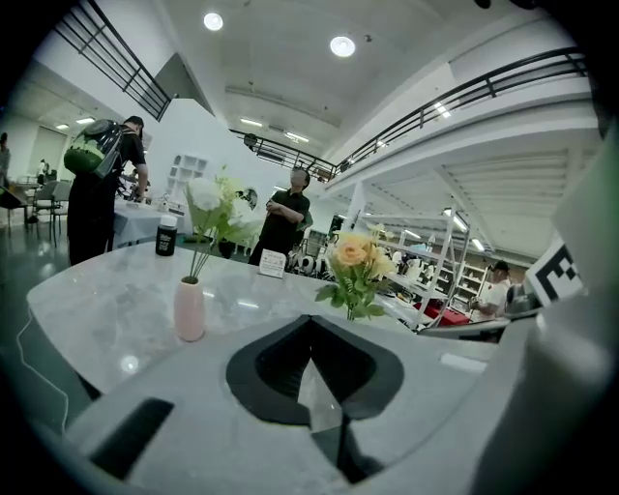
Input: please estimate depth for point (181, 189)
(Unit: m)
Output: 2.585 metres
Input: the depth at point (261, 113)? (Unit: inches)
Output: 177.0 inches
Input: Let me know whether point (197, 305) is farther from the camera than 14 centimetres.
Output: yes
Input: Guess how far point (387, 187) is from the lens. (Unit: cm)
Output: 328.5 centimetres
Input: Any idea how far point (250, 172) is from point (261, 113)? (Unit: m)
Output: 3.571 metres
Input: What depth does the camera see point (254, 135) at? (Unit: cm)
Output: 431.3 centimetres
